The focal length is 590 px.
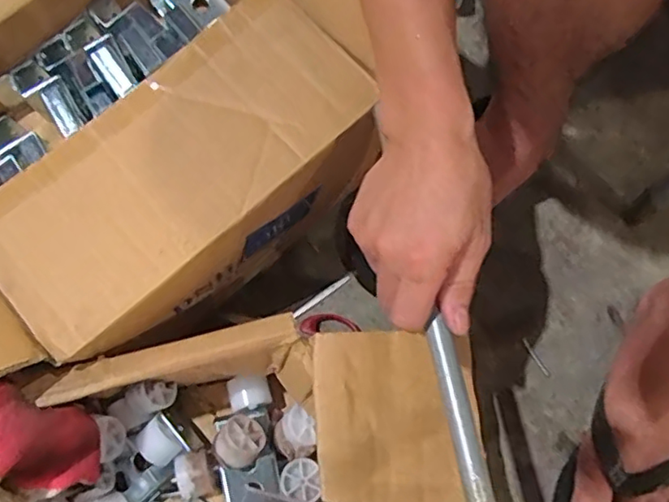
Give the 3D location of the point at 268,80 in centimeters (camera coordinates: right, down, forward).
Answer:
(-5.1, -13.0, 44.8)

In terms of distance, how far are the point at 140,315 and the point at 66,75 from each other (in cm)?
23.9

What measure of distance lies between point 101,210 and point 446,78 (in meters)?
0.255

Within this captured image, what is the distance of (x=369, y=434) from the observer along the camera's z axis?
1.356ft

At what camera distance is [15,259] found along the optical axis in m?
0.399

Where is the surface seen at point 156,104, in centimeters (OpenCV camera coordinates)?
(-13.7, -11.3, 44.6)

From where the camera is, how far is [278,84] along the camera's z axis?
0.448 meters

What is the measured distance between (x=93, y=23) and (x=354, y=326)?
0.364 meters

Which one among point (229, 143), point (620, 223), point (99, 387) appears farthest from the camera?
point (620, 223)

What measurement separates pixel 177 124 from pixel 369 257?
18.5 cm

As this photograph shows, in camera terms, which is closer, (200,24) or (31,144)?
(31,144)

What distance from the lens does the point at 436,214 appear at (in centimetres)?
34.9

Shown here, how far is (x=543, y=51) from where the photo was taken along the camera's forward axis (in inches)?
14.72

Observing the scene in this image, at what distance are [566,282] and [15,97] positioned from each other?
548 millimetres

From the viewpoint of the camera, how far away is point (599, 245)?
1.936 feet

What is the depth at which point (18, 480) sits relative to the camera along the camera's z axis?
1.264ft

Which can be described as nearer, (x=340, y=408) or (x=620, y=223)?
(x=340, y=408)

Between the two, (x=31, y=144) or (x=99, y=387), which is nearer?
(x=99, y=387)

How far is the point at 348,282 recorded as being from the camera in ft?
1.827

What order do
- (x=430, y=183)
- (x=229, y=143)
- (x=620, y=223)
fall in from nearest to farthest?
(x=430, y=183), (x=229, y=143), (x=620, y=223)

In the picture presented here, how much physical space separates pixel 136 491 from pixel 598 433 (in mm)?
377

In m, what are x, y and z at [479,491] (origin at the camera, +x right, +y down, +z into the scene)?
(0.081, 0.135, 0.337)

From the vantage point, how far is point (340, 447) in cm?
40.2
